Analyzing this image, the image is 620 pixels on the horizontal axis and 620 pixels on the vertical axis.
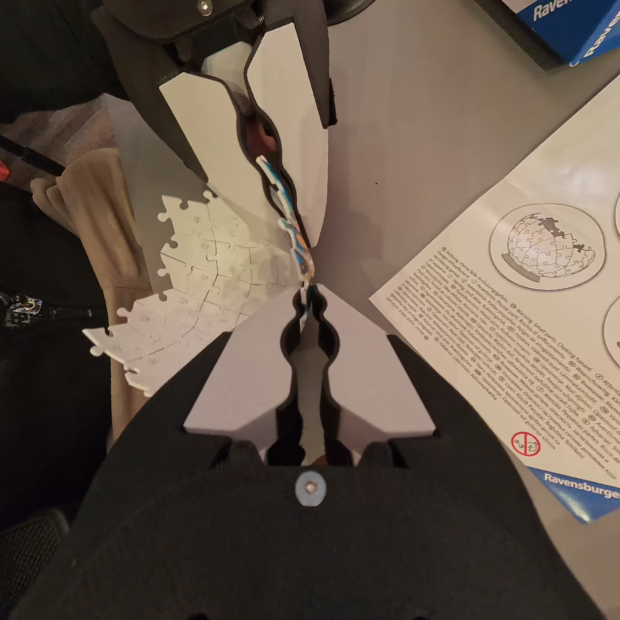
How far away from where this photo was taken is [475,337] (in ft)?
0.486

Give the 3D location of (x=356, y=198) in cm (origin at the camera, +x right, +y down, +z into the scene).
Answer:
(3.3, -8.0, 18.7)

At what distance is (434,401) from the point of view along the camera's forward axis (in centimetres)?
7.1

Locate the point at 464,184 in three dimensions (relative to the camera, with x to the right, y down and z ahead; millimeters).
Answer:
(96, -78, 161)

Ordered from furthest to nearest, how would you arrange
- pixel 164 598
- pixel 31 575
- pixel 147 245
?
pixel 147 245 > pixel 31 575 > pixel 164 598

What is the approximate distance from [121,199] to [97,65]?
144 mm

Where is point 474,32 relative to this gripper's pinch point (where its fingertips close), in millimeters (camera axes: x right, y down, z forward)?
(107, -168, 18)

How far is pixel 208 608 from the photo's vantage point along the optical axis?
0.037m

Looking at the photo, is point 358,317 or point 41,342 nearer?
point 358,317

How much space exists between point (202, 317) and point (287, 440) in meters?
0.104

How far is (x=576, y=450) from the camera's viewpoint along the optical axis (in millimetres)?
126

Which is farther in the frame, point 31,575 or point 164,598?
point 31,575

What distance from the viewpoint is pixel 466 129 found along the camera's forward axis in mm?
165

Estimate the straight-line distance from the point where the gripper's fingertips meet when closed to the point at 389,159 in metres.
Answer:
0.110

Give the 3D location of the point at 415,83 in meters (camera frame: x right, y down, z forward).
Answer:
(0.073, -0.158, 0.182)

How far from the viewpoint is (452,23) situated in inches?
6.96

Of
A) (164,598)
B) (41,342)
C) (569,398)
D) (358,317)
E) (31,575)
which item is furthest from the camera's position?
(41,342)

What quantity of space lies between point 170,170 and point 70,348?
0.621 ft

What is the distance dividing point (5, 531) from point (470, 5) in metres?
0.460

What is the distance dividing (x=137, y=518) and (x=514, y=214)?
202 millimetres

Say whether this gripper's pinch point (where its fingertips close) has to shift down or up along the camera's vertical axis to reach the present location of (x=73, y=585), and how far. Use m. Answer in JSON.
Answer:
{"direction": "down", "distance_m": 0.056}

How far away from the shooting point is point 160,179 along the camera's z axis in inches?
10.44

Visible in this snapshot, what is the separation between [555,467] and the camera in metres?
0.128

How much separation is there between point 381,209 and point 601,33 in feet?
0.405

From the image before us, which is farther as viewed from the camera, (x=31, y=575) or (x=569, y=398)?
(x=31, y=575)

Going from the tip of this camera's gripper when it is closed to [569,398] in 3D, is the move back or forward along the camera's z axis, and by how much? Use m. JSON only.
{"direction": "back", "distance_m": 0.024}

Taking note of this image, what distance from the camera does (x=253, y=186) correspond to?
5.00 inches
